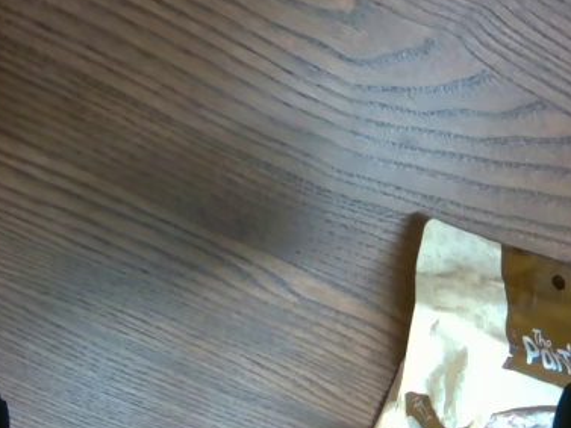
(1) How far from the camera would you say the spot at pixel (64, 182) is (cm)? Round it. Answer in JSON.
Solution: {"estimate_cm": 23}
(2) What's the distance to the spot at pixel (302, 194) from the camera position (cm)? Round it. Answer in JSON.
Solution: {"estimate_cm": 24}
(3) Give me the depth of the spot at pixel (31, 344). (in cm) Round it. Answer in JSON.
Solution: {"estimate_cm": 24}
(4) Can you tell how far the spot at pixel (458, 207) is from the camera (cm)? Round it. Answer in JSON.
Solution: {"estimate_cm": 25}
(5) How far does the camera sit from the spot at pixel (462, 316) (cm)? Round it. Answer in JSON.
Solution: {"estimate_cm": 22}
(6) What depth does the camera see the spot at pixel (508, 129) at (cm)? Round it. Answer in JSON.
Solution: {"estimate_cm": 24}
(7) What's the distance to the spot at pixel (274, 419) from the camera position (cm)? Round it. Answer in JSON.
Solution: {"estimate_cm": 26}
